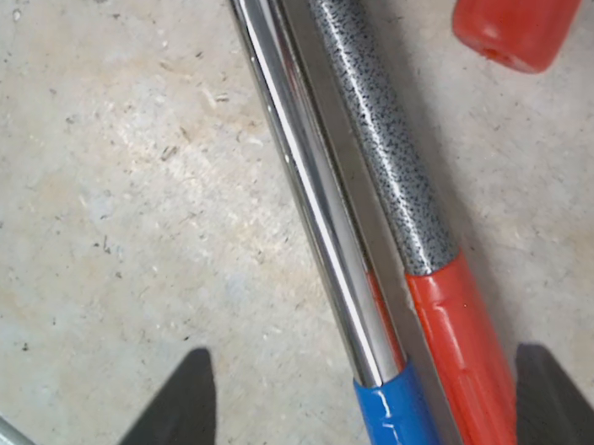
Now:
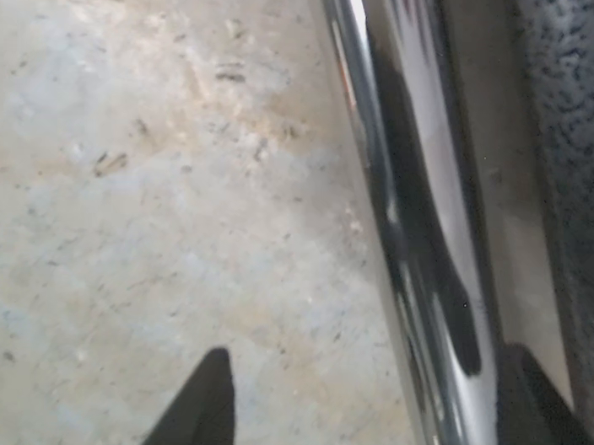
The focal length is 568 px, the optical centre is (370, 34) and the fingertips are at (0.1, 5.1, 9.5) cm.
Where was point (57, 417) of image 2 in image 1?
[143, 313]
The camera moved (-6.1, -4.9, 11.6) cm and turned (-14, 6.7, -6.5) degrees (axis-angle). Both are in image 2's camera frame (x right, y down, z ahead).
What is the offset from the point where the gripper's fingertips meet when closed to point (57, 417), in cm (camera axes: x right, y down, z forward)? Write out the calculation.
Match in image 1: (143, 313)
Lens distortion: small
With the camera's turn undone = (143, 313) rotated by (14, -6.7, 6.5) degrees = (62, 137)
Parallax in y = 137 - 417 = -280 px
Pixels from centre = 137 - 34 = 103 px
Depth = (focal length × move down - pixels from centre × move ahead) / parallax = (568 × (-4.9) - 103 × 11.6) / (-280) = (-2783.2 - 1194.8) / (-280) = -3978 / (-280) = 14.2 cm
Right of the camera ≈ -7.8 cm
Down from the camera ≈ 8.9 cm
From the fingertips = (right, down, depth) - fingertips = (-7.8, 8.9, 14.2) - (0.1, 5.1, 9.5) = (-7.9, 3.8, 4.7) cm
Between the fingers? no
